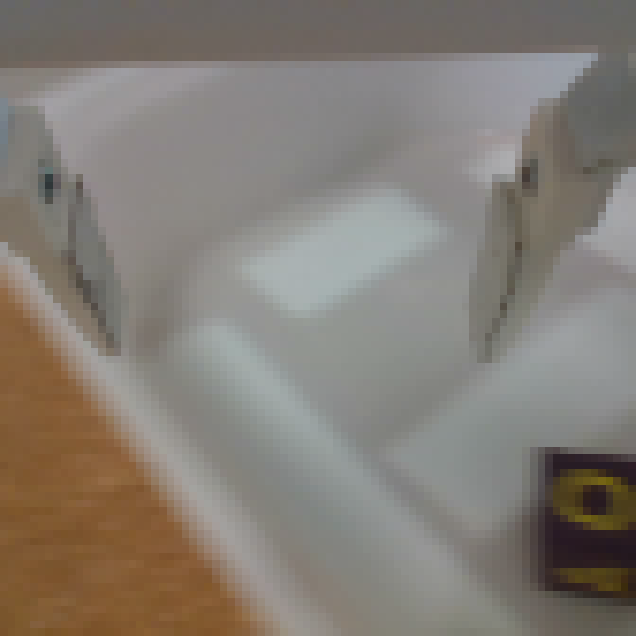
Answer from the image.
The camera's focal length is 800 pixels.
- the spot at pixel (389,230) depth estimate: 11 inches
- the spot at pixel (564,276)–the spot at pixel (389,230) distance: 2 inches
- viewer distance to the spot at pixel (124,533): 9 inches
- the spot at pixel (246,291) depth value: 10 inches
